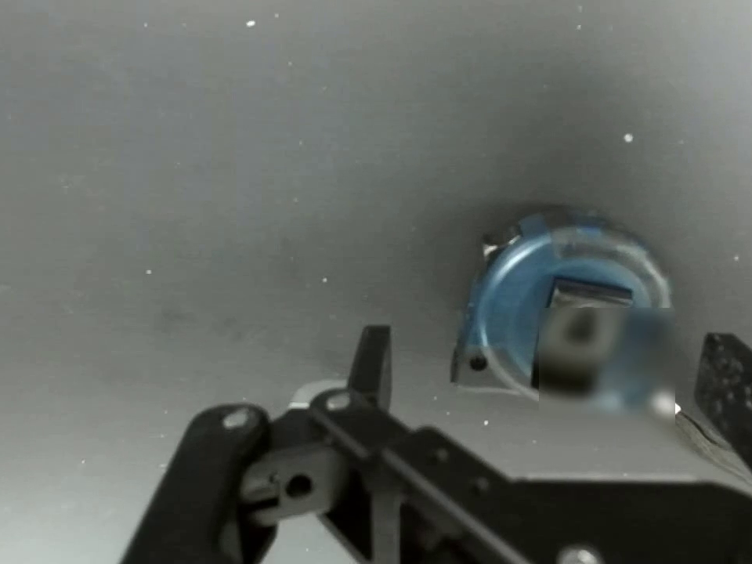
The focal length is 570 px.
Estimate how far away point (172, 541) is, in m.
0.079
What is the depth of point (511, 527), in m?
0.074
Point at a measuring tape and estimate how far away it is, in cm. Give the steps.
Position in the image: (511, 314)
Edge pixels: (561, 398), (591, 212)
Apparent span = √((591 - 561)² + (398 - 212)²) = 188 px
Actual span ≈ 5.9 cm
Distance = focal length · actual span / apparent span = 570 · 5.9 / 188 = 17.9 cm
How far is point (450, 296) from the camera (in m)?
0.202
